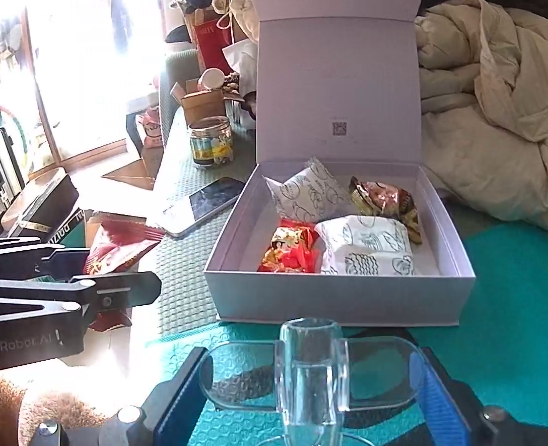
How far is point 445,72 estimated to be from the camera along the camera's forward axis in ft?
1.250

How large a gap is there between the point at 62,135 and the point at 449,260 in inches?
103.81

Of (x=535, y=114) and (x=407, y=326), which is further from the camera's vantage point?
(x=535, y=114)

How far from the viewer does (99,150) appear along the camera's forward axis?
2.046 m

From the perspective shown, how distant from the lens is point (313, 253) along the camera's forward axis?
0.303 meters

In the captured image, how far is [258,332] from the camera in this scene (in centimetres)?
25.9

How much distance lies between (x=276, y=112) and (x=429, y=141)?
0.221 meters

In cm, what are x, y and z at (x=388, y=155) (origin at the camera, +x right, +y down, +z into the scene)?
(15.0, -9.4, 39.1)

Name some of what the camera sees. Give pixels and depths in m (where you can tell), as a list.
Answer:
- teal mat (540, 322): 0.217 m
- clear plastic stand (311, 393)
- red packet (112, 252): 0.158 m
- box (339, 294): 0.235 m

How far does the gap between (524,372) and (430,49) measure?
1.382 feet

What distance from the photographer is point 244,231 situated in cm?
35.3

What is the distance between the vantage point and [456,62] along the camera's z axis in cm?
37.7

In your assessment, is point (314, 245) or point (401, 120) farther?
point (401, 120)

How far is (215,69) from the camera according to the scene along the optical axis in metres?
0.613

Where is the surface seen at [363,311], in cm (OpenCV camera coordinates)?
(7.3, 7.2, 24.0)

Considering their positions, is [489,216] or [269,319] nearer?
[269,319]

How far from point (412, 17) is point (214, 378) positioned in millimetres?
483

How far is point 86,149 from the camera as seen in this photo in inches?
81.20
